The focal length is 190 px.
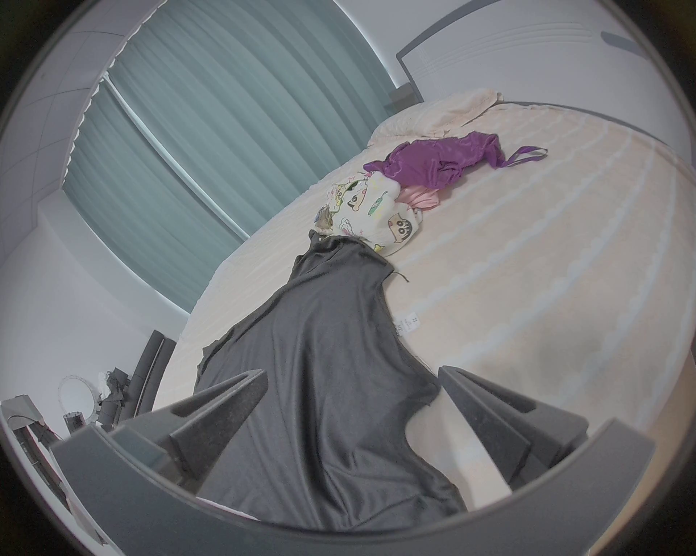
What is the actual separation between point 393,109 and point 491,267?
1717 mm

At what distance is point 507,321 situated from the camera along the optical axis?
145 mm

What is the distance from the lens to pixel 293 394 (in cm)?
21.7

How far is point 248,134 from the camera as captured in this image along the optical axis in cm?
112.7

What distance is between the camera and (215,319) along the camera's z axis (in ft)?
2.08

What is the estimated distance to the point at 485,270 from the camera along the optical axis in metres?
0.19

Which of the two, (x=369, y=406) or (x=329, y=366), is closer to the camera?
(x=369, y=406)

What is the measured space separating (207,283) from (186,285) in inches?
11.98

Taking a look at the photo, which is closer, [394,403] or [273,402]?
[394,403]

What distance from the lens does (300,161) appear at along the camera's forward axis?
134.8cm

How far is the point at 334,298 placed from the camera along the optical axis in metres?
0.30

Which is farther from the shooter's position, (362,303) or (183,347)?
(183,347)

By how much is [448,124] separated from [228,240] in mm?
1906

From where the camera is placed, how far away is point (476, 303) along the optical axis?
17.6cm

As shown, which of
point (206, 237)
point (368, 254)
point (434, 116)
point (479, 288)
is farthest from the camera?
point (206, 237)

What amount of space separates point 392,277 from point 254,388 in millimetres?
229

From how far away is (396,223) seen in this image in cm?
27.4

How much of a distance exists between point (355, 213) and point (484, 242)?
21.2 centimetres

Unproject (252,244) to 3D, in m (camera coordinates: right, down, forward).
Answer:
(-0.593, -0.211, 1.087)

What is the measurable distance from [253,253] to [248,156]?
0.97 m

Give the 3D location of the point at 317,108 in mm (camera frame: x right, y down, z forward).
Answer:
(-235, -1288, 1115)

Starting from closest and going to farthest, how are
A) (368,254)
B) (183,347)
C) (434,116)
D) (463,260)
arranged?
1. (463,260)
2. (368,254)
3. (434,116)
4. (183,347)

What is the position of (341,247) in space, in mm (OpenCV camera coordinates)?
(-12, -61, 363)
